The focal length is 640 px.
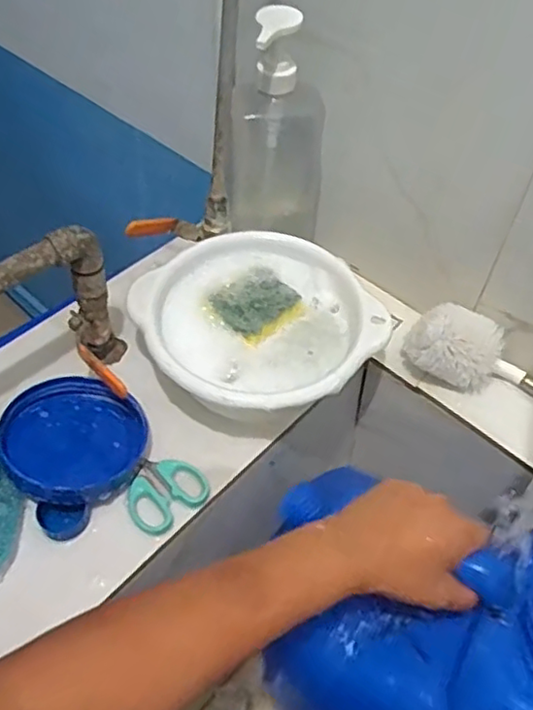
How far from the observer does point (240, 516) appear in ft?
2.008

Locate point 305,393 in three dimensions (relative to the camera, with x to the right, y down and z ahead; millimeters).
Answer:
(32, 31, 527)

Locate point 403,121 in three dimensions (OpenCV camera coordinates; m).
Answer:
(0.132, -0.225, 0.603)

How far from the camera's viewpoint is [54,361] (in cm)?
63.2

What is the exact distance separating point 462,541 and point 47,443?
348 mm

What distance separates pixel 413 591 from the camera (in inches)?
17.19

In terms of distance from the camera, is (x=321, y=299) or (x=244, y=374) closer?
(x=244, y=374)

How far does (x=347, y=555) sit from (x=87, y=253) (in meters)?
0.312

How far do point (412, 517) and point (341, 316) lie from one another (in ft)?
0.762

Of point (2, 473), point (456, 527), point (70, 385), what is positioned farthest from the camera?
point (70, 385)

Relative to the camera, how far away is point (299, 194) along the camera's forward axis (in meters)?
0.647

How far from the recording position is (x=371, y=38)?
1.903ft

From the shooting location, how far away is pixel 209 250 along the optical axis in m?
0.633

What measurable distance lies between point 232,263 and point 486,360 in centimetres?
25.9

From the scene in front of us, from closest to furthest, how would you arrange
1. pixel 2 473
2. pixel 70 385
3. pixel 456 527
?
pixel 456 527, pixel 2 473, pixel 70 385

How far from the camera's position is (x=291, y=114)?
58.8cm

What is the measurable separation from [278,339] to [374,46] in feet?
0.952

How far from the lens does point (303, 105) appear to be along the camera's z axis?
23.10 inches

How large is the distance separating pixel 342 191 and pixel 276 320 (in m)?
0.173

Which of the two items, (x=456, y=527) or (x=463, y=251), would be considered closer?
(x=456, y=527)

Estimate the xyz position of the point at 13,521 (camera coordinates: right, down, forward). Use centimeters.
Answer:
(-20.2, 13.1, 51.6)

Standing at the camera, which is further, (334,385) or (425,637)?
(334,385)

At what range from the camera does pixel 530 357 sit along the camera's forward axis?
0.623 metres
